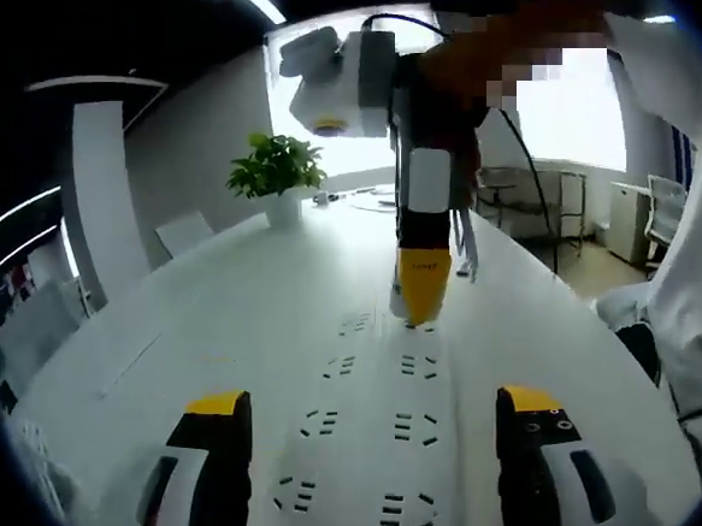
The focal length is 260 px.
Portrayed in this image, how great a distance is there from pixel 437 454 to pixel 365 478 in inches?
1.41

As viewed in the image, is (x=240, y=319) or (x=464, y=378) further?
(x=240, y=319)

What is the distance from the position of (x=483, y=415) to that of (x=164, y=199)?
137.85 inches

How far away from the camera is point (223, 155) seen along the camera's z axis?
2.276m

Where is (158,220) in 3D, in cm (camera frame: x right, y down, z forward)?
(-251.8, -58.0, 259.0)

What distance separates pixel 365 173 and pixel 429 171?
7.234 feet

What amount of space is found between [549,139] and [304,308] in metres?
2.705

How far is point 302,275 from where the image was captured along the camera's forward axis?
411 millimetres

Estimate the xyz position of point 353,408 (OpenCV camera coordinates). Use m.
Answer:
(0.000, 0.080, 0.125)

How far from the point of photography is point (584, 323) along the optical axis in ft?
0.513

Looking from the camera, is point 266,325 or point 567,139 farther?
point 567,139

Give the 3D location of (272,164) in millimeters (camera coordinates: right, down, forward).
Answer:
(-274, -342, 809)

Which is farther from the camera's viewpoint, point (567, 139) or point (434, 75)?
point (567, 139)

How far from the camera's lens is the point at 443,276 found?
5.33 inches

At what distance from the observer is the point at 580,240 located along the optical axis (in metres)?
1.738

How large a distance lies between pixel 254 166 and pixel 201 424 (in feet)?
2.954

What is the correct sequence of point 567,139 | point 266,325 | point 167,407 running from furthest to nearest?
point 567,139 → point 266,325 → point 167,407

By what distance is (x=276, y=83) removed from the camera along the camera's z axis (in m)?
1.998

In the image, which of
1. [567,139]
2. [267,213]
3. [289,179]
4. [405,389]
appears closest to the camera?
[405,389]

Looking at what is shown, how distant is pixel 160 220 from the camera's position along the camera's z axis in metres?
2.588

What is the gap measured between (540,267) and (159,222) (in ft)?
11.944

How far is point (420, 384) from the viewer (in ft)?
0.456

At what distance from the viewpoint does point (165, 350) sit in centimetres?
26.3
